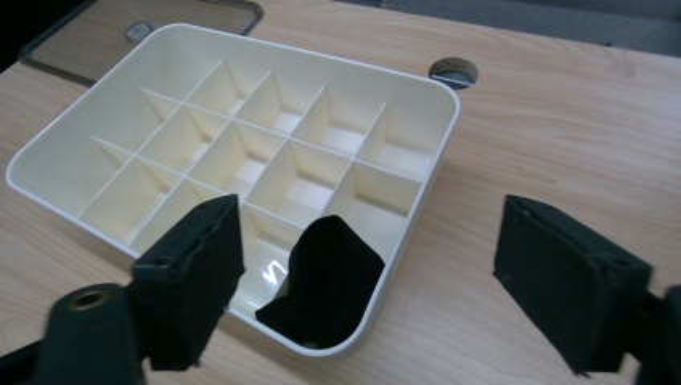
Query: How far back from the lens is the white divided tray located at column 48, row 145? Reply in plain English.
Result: About 11.0 in.
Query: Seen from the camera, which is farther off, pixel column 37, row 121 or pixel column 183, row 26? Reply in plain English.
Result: Pixel column 37, row 121 is further away.
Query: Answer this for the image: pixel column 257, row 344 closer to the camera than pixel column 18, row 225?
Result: Yes.
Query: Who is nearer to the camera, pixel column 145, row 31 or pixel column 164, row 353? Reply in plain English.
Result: Closer: pixel column 164, row 353
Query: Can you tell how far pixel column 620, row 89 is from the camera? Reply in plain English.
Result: 12.7 in.
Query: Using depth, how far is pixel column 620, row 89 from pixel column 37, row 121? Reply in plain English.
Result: Somewhere around 24.5 in.
